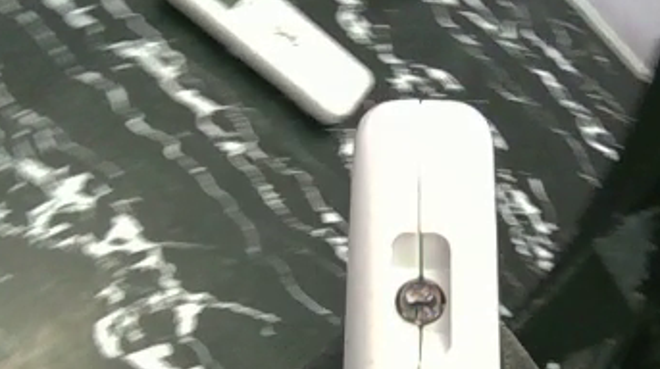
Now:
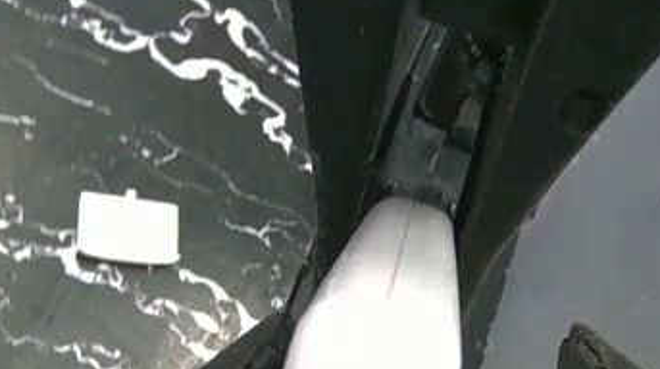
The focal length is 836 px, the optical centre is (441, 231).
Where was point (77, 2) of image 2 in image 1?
[330, 219]
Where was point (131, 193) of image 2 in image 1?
out of view
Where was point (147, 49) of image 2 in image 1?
hidden
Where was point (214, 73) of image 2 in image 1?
hidden
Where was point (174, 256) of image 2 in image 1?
out of view
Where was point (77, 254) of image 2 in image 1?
out of view
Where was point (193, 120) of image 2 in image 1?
hidden
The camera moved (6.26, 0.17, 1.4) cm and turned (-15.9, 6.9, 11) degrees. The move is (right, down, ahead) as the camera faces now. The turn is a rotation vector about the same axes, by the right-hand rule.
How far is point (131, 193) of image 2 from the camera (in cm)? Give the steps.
In image 1: out of view, so can't triangulate
Estimated depth ≈ 42.8 cm
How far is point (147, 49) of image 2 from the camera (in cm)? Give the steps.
In image 1: hidden, so can't triangulate
Estimated depth ≈ 46.5 cm
